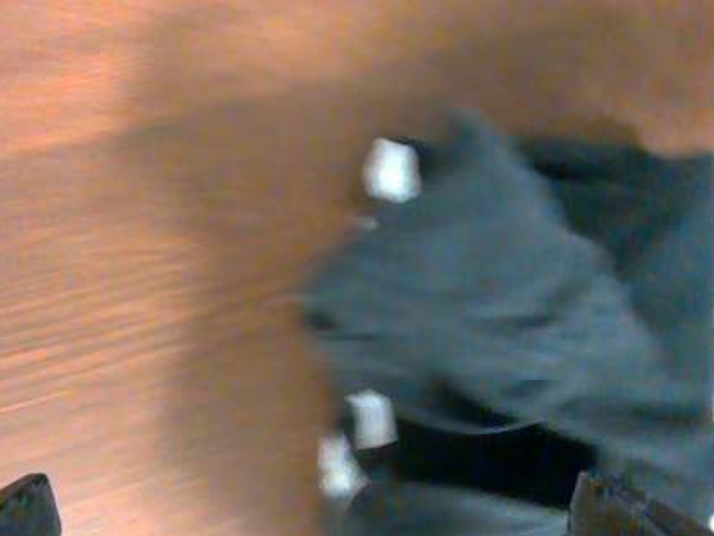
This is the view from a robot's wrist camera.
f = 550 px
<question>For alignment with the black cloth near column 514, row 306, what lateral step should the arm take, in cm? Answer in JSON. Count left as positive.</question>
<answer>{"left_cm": -6.9}</answer>
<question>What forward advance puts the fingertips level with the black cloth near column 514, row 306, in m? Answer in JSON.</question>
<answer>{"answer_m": 0.103}</answer>
